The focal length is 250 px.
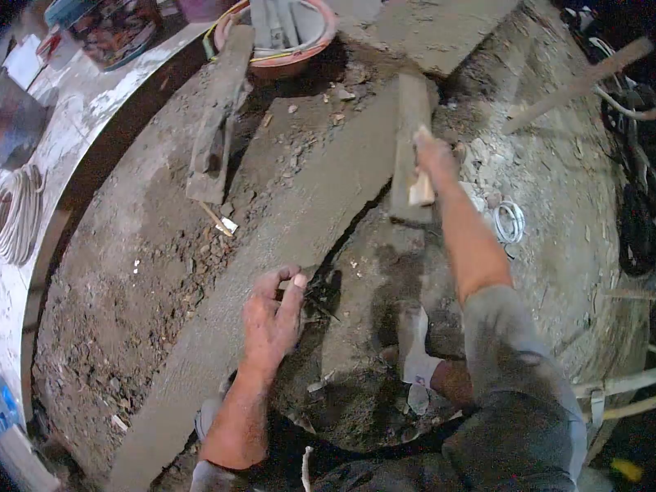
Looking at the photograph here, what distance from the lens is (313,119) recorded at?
0.628 meters

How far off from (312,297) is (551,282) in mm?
1024

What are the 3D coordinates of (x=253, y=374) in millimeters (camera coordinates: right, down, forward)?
(-84, 144, 250)

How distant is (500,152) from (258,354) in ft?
3.175

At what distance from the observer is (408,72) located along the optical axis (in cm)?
53.3

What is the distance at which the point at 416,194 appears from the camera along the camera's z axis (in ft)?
1.580

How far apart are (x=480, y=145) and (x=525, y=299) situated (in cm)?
59.0

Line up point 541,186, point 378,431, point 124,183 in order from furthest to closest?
point 541,186 → point 378,431 → point 124,183

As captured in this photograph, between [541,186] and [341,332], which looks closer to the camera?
[341,332]

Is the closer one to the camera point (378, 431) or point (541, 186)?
point (378, 431)

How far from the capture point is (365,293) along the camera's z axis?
24.17 inches

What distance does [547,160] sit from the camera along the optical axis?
78.3 cm

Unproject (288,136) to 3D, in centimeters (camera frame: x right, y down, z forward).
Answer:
(-10.4, -28.9, 61.6)

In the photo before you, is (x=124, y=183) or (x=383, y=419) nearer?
(x=124, y=183)

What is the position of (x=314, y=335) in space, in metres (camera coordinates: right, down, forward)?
(-0.033, 0.222, 0.600)

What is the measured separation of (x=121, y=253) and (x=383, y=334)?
758mm

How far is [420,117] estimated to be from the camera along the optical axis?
20.25 inches

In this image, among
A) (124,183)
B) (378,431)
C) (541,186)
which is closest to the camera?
(124,183)

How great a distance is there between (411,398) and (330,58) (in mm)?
1065

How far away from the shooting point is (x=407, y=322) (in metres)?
0.583

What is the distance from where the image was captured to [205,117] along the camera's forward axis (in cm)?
46.2

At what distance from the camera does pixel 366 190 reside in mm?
602

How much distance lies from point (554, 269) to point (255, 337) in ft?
3.895
